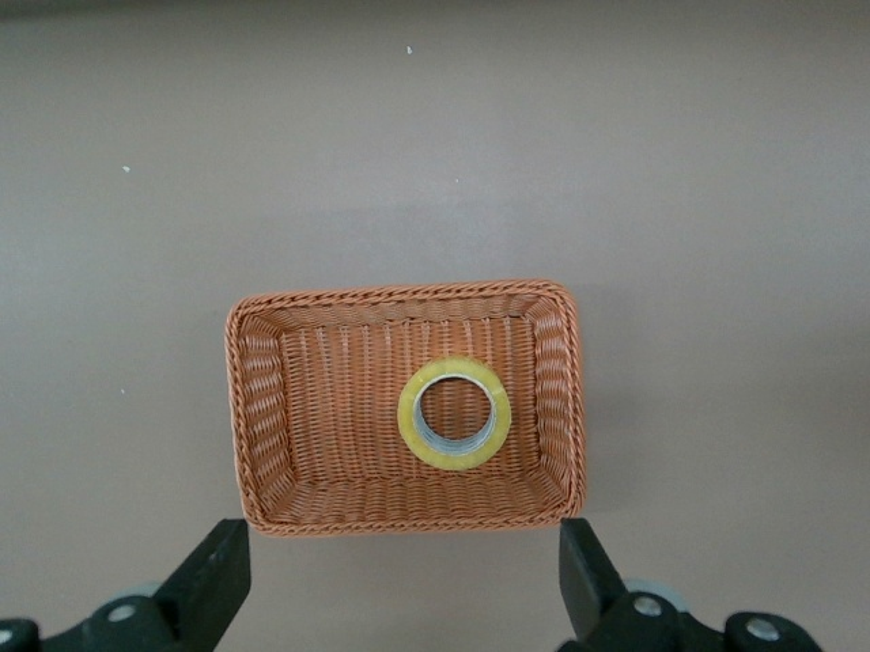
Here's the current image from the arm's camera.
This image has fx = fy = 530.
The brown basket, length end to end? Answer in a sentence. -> Judging from the image, the brown basket is about 33.7 centimetres long.
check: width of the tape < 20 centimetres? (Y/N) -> Y
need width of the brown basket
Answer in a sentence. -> The brown basket is roughly 23.7 centimetres across.
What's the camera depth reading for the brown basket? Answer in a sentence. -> Measured from the camera, the brown basket is 56.7 centimetres away.
